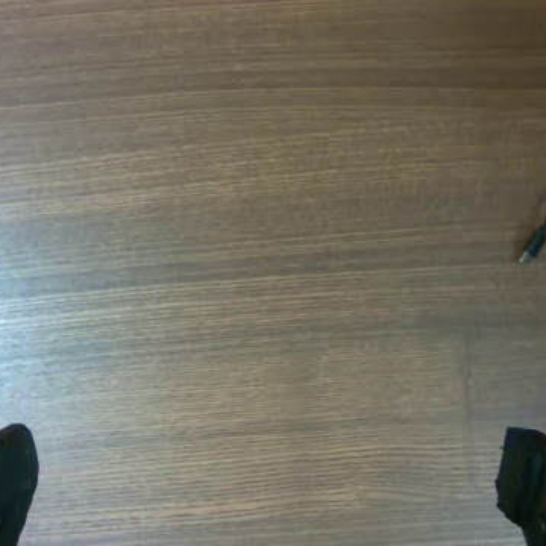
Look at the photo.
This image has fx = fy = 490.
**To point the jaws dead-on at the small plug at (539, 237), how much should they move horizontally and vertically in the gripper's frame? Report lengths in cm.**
Right 17.1 centimeters, then down 4.2 centimeters

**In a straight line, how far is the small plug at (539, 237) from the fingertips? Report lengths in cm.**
Around 29.1 centimeters

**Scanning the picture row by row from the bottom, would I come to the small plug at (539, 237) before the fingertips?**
No

